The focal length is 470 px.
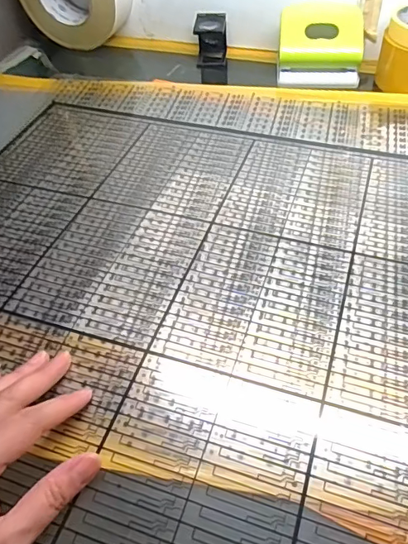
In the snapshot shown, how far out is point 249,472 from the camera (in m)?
0.271

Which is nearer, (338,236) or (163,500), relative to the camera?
(163,500)

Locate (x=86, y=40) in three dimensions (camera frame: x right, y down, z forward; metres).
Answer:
(-0.166, -0.327, 0.656)

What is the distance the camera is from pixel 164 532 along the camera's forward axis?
0.255 metres

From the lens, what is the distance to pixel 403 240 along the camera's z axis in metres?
0.382

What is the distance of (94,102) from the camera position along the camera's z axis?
0.569 m

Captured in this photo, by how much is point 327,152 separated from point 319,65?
165 millimetres

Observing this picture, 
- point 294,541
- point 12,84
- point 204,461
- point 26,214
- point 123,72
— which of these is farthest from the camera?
point 123,72

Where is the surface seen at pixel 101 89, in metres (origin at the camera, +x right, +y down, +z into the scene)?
(-0.129, -0.230, 0.586)

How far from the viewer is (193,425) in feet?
0.955

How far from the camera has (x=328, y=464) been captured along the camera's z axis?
269 millimetres

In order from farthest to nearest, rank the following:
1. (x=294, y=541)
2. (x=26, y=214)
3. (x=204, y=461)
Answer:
(x=26, y=214)
(x=204, y=461)
(x=294, y=541)

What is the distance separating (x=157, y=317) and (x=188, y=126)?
0.262m

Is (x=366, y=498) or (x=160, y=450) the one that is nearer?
(x=366, y=498)

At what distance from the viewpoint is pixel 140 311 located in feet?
1.149

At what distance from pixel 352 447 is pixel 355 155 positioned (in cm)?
30.0

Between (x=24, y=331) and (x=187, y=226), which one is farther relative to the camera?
(x=187, y=226)

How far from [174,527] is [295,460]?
0.076m

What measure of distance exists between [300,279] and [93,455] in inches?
7.60

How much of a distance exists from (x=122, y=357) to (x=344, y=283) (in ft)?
0.574

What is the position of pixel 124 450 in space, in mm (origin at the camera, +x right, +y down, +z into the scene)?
(-48, 107, 286)

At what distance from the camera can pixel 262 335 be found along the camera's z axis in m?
0.330

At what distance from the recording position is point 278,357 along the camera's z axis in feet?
1.039
